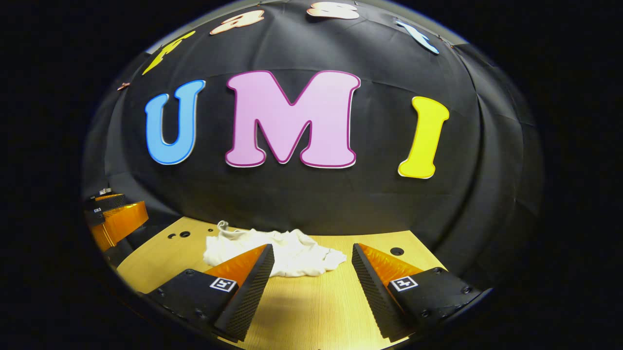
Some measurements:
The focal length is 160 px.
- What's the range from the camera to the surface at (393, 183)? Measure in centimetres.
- 46.1 centimetres
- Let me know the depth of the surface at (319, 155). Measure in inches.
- 16.3 inches
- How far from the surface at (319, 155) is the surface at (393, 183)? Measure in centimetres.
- 26.4 centimetres
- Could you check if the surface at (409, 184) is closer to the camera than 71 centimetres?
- yes
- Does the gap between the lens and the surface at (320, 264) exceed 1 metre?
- no
